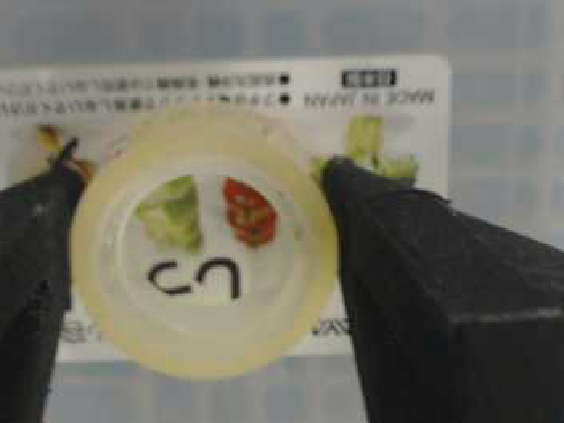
From the camera's viewpoint, the farther of point (388, 201) and the printed label at pixel (116, 110) is the printed label at pixel (116, 110).
The z-distance from the camera to the cellophane tape at pixel (206, 242) is 17.5 centimetres.
The cellophane tape at pixel (206, 242) lies at a distance from the printed label at pixel (116, 110) of about 2.7 centimetres.
Point (487, 209) has a depth from the camera of 17.6 centimetres.
Weighing point (87, 108) against point (474, 298) for camera distance, the nearer is point (474, 298).
In the real scene, point (388, 201) and point (474, 298) are separated by 3.6 centimetres, point to point.
Point (63, 388) lies at roughly 18.5 centimetres from the camera.
